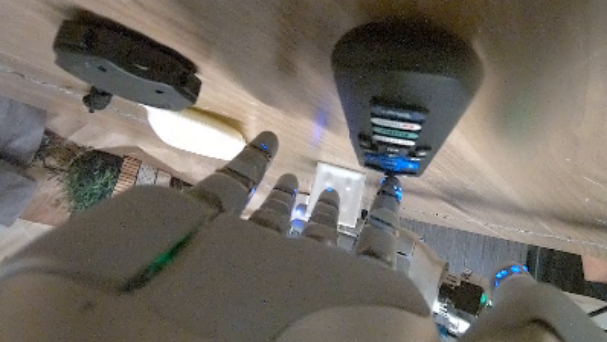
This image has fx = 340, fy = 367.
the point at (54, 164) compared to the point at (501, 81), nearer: the point at (501, 81)
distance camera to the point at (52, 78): 31.4 centimeters
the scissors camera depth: no scissors in view
